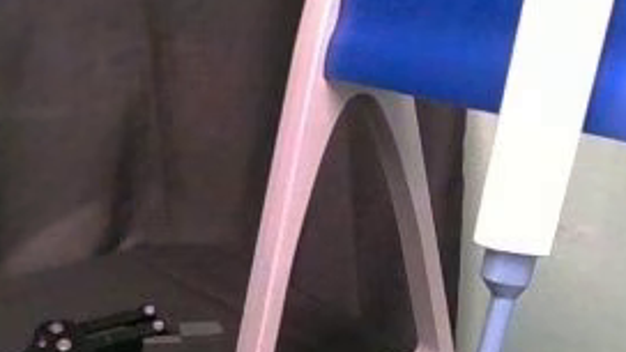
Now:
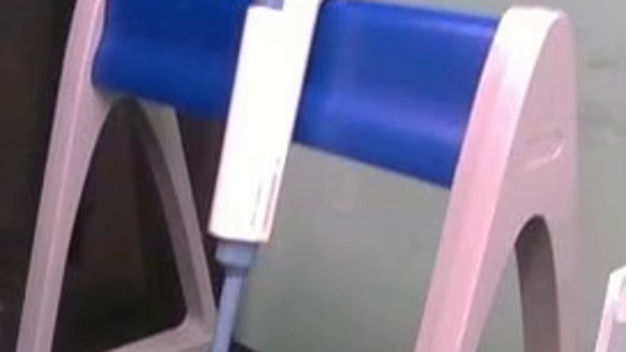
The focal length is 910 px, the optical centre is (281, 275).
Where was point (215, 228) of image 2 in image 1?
[482, 238]
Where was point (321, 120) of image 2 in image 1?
[622, 103]
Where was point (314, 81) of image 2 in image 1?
[614, 52]
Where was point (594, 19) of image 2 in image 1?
out of view
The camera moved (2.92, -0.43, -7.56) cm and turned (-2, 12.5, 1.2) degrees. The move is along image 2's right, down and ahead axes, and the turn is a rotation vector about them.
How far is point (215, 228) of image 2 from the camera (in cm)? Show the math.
Same point in image 1: (482, 238)
Lens distortion: small
With the camera's turn undone = (482, 238) rotated by (2, -12.5, -1.2) degrees = (279, 205)
Disparity in x = 279 - 215 = 64 px
Pixels from centre = 279 - 281 = -2 px
Depth = (focal length * move right - pixels from centre * move ahead) / disparity = (910 * 2.92 - (-2) * (-7.56)) / 64 = (2657.2 - 15.12) / 64 = 2642.08 / 64 = 41.3 cm
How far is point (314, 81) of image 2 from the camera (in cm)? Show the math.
Same point in image 1: (614, 52)
Lens distortion: small
With the camera's turn undone = (614, 52) rotated by (2, -12.5, -1.2) degrees = (400, 26)
Disparity in x = 400 - 314 = 86 px
Pixels from centre = 400 - 281 = 119 px
Depth = (focal length * move right - pixels from centre * move ahead) / disparity = (910 * 2.92 - 119 * (-7.56)) / 86 = (2657.2 - (-899.64)) / 86 = 3556.84 / 86 = 41.4 cm
